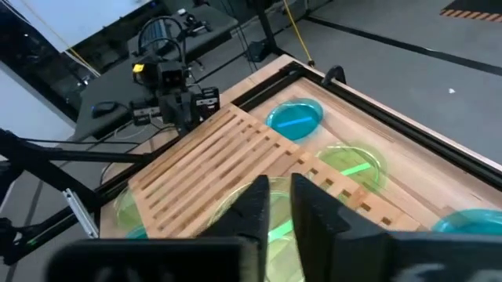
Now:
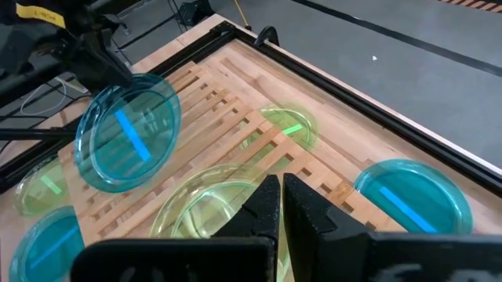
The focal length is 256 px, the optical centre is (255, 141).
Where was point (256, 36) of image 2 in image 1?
[324, 75]
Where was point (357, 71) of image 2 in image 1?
[430, 105]
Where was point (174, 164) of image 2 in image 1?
hidden
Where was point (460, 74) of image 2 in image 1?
out of view
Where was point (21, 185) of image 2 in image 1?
[116, 201]
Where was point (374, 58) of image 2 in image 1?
[451, 91]
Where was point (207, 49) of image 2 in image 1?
[276, 87]
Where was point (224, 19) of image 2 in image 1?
[293, 60]
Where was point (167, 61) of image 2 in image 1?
[240, 98]
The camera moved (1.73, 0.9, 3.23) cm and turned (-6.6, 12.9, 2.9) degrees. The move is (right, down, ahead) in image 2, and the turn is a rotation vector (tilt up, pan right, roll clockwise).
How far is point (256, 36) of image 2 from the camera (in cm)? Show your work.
In image 1: (324, 75)
Lens distortion: small
Corrected for the turn = (324, 75) rotated by (6.6, -12.9, -2.9) degrees = (262, 43)
Disparity in y = 43 − 36 = 7 px, too small to triangulate
Depth ≈ 71.6 cm
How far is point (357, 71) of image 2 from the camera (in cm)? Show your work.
In image 1: (430, 105)
Lens distortion: small
Corrected for the turn = (430, 105) rotated by (6.6, -12.9, -2.9) degrees = (356, 73)
Disparity in y = 73 − 71 = 2 px, too small to triangulate
Depth ≈ 180.8 cm
